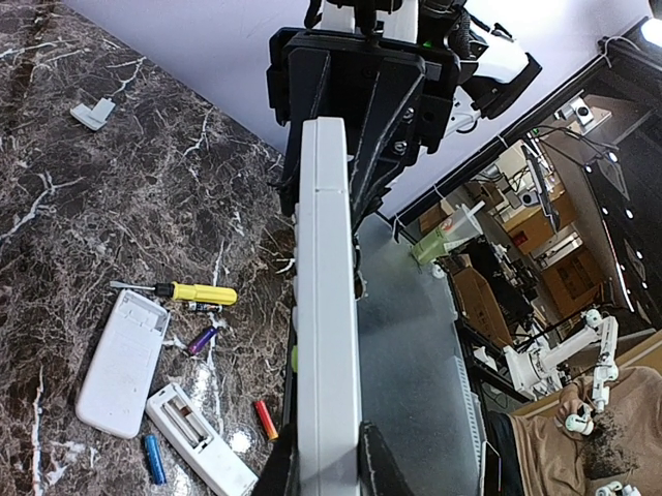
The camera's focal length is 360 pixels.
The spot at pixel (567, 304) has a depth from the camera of 3.788 m.
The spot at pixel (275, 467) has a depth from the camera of 0.068 m.
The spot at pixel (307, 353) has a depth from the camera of 0.087 m.
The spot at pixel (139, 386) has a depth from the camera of 0.250 m.
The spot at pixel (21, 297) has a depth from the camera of 0.224 m.
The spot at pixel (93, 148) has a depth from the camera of 0.364 m.
